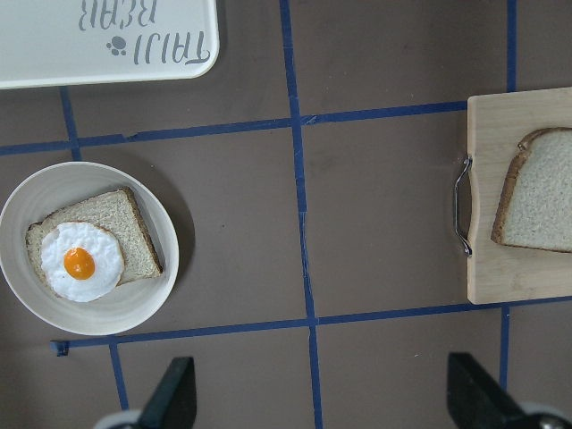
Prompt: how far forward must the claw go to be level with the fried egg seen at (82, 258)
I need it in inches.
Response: The fried egg seen at (82, 258) lies ahead of the gripper tips, along the gripper axis, by 11.4 inches.

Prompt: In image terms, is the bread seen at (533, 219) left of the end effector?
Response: no

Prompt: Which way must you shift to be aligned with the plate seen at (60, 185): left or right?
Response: Relative to the gripper, the plate seen at (60, 185) is on the left.

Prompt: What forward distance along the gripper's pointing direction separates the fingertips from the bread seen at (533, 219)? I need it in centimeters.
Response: To be level with the bread seen at (533, 219), the gripper must still advance 29.9 centimeters.

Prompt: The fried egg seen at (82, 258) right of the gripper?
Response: no

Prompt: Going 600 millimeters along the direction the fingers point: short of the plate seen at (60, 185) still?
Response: no

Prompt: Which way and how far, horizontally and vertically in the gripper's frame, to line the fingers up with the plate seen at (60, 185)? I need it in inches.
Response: The in-plane displacement from the gripper axis to the plate seen at (60, 185) amounts to 10.2 inches left and 2.2 inches up.

